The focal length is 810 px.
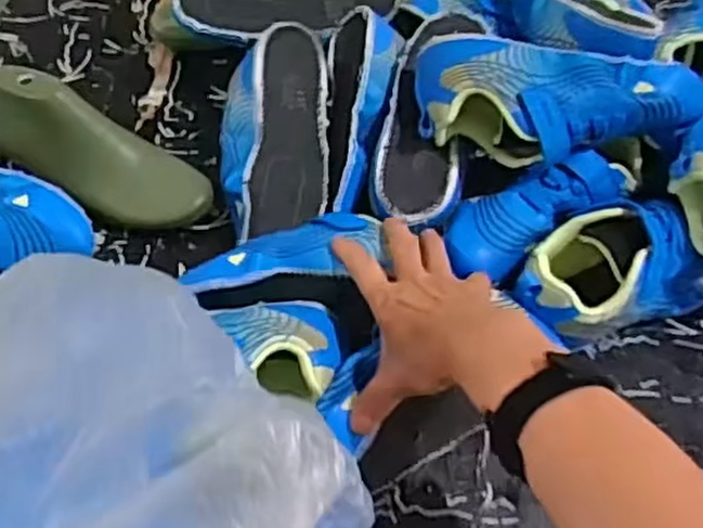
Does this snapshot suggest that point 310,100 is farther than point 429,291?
Yes

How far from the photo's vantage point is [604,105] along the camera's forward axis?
1.967 ft

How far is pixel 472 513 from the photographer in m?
0.56

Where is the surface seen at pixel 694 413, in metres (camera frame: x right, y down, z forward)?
(0.250, 0.108, 0.627)

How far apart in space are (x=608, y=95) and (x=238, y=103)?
291 mm

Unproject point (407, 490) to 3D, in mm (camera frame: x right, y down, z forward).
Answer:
(37, 152, 570)

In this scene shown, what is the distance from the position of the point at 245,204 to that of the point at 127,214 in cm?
10.3

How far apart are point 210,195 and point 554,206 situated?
275 mm

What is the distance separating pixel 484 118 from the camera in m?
0.64

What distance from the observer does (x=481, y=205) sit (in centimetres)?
63.8

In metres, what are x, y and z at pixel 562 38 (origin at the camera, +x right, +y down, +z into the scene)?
(0.175, -0.188, 0.676)

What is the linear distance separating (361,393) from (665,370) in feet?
0.83

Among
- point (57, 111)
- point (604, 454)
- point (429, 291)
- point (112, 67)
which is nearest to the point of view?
point (604, 454)

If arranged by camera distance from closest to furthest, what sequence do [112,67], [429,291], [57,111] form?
1. [429,291]
2. [57,111]
3. [112,67]

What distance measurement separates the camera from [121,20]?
807 mm

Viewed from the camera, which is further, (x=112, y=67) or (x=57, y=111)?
(x=112, y=67)

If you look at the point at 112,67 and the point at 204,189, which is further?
the point at 112,67

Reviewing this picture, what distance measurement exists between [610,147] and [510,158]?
0.12 meters

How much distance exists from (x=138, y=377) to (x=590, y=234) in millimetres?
426

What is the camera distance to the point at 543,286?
0.59m

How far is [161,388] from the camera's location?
0.31 metres

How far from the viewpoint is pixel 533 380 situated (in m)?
0.41

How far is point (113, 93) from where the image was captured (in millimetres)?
750
